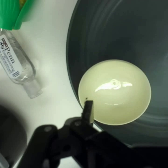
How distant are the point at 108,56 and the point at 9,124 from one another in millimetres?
159

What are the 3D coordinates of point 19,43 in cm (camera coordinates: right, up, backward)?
(-8.1, 5.3, -23.3)

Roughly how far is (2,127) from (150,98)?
0.186m

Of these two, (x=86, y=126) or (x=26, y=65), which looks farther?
(x=26, y=65)

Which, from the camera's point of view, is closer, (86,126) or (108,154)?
(108,154)

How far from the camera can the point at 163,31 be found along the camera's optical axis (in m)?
0.196

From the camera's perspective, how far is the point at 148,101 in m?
0.183

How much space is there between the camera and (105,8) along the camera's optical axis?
0.196 metres

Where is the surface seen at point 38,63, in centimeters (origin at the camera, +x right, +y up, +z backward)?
(-6.1, 2.7, -24.0)

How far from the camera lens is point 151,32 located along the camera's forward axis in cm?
19.9

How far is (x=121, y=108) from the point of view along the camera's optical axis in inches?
7.62

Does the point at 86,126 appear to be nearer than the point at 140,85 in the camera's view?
Yes

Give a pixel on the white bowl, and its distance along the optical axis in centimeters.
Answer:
[115,90], 19.1 centimeters

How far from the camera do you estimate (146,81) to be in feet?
0.585

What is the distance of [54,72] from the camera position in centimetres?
24.2

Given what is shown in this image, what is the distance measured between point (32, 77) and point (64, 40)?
6.4cm

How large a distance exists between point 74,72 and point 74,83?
0.57 inches

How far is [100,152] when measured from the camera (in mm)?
85
